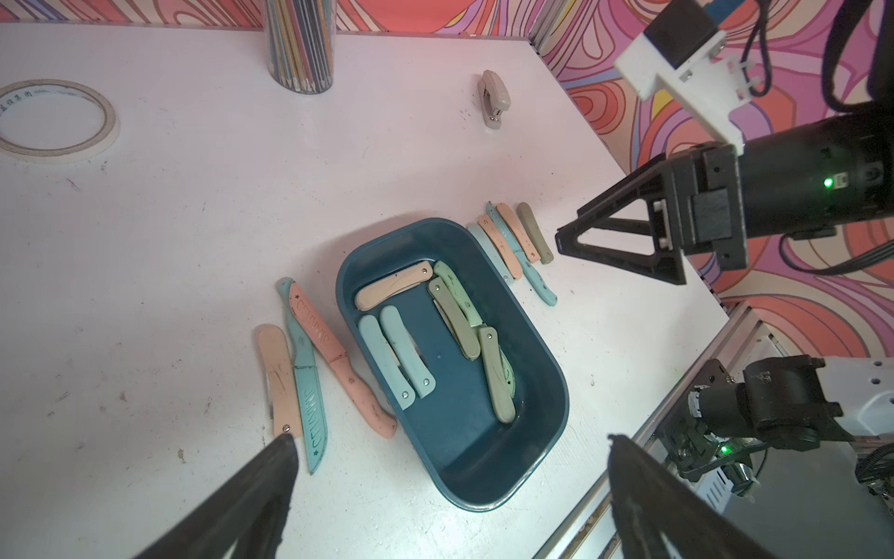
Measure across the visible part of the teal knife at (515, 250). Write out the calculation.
Real size ≈ 16.2 cm
Edge pixels: (485, 207), (554, 305)
Apparent size = √((554 − 485)² + (305 − 207)²) = 120 px
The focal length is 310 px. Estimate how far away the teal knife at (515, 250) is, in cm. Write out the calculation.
Distance = focal length × real size ÷ apparent size = 310 × 16.2 ÷ 120 = 41.9 cm
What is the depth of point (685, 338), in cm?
50.3
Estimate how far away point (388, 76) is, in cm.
50.9
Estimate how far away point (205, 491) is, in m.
0.237
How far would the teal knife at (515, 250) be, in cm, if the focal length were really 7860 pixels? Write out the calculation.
Distance = focal length × real size ÷ apparent size = 7860 × 16.2 ÷ 120 = 1061.1 cm
